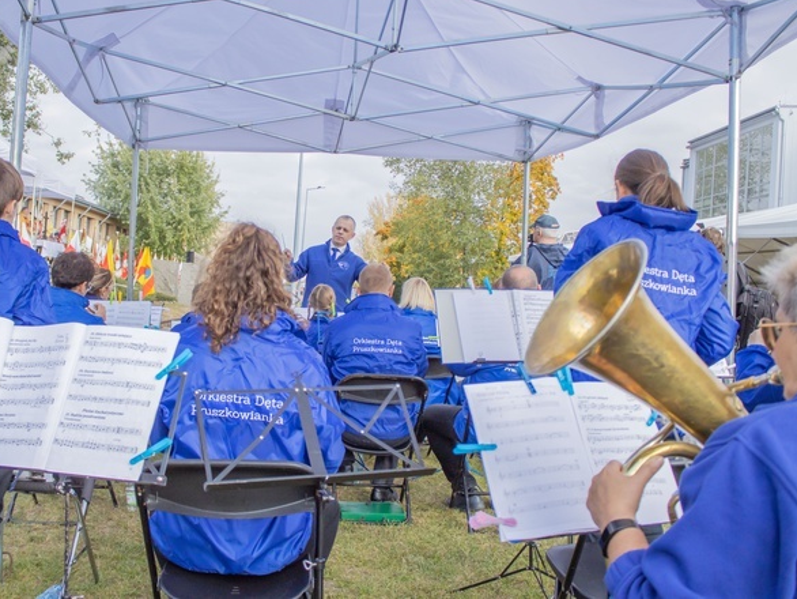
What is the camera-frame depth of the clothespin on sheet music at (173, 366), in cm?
197.7
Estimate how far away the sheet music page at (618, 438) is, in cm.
191.9
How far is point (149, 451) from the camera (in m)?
1.86
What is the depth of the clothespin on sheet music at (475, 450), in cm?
179.6
